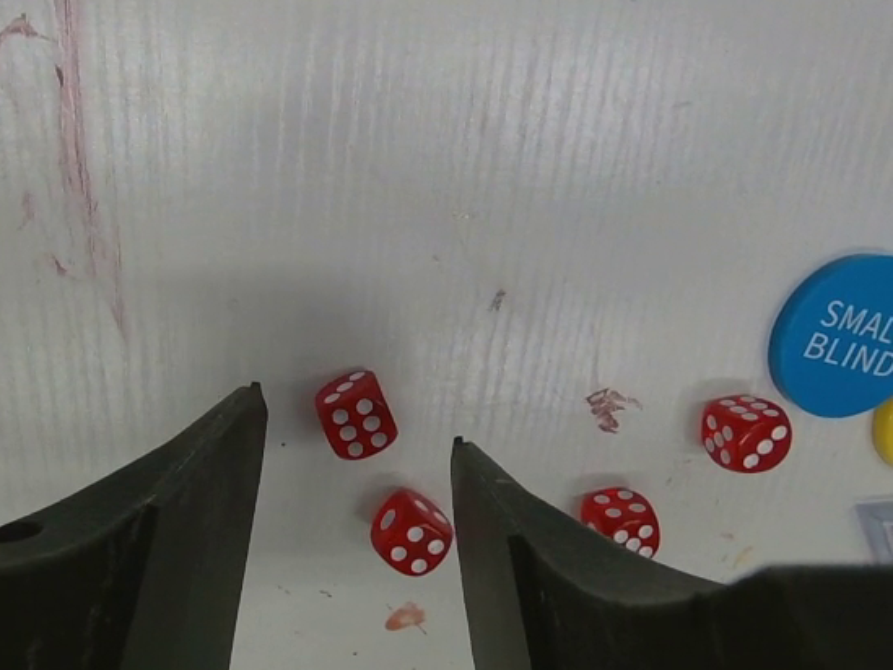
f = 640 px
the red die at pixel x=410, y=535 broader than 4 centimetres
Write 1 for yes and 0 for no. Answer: 0
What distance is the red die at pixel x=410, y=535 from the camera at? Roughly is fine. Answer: 18 centimetres.
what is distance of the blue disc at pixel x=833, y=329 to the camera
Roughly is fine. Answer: 18 centimetres.
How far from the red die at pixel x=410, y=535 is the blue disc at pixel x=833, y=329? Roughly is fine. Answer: 14 centimetres.
